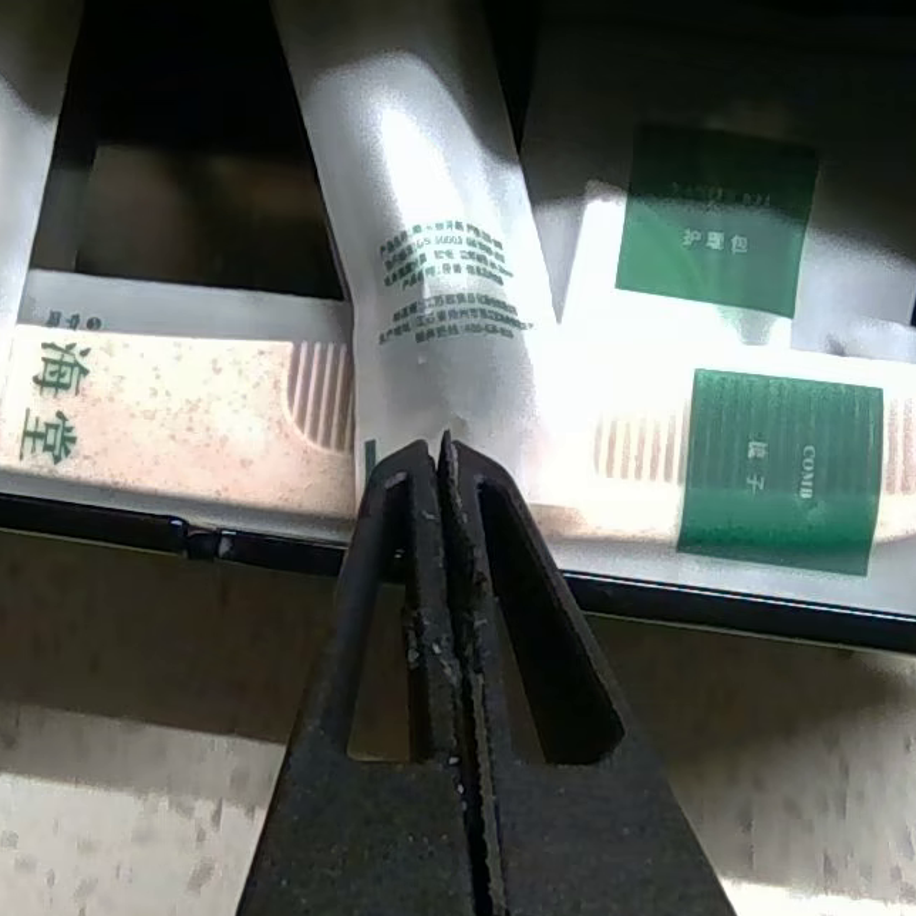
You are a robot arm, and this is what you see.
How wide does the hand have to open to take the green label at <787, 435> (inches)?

Around 1.1 inches.

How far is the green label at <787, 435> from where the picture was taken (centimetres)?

Around 13.9 centimetres.

